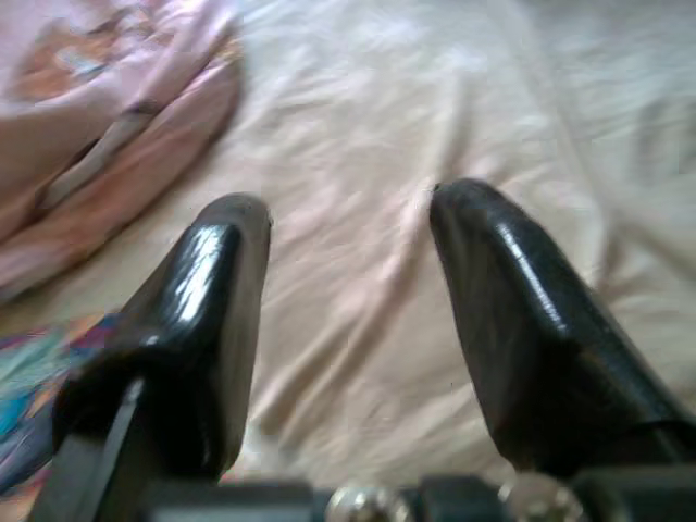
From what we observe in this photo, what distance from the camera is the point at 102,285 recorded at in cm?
32.5

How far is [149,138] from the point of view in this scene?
365mm

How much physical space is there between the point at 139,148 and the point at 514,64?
387 mm

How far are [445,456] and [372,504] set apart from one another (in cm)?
22.6

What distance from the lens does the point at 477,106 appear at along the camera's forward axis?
0.428m

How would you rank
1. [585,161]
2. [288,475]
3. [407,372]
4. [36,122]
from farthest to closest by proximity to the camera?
[585,161] → [36,122] → [407,372] → [288,475]

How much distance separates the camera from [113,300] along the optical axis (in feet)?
1.039

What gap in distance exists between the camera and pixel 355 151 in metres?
0.403

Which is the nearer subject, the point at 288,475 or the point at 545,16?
the point at 288,475

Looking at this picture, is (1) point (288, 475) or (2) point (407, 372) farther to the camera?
(2) point (407, 372)

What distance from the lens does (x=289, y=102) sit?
0.446 metres

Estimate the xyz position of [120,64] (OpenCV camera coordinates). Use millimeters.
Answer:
(-204, -174, 387)

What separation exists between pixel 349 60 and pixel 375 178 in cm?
18.9

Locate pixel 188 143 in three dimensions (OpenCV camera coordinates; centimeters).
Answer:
(-14.3, -10.3, 38.9)

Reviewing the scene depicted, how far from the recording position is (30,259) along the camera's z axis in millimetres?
319

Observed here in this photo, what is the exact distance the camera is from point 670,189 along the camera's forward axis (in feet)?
1.153

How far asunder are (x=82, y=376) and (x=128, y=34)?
1.677 ft

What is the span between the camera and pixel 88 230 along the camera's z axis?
341 millimetres

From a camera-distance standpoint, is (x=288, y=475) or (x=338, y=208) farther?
(x=338, y=208)

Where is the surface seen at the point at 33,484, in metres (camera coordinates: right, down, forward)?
(-0.172, 0.124, 0.236)

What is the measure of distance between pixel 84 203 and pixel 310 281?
0.193 metres

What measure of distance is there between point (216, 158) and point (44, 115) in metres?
0.134

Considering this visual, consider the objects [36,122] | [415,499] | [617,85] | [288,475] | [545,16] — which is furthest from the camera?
[545,16]
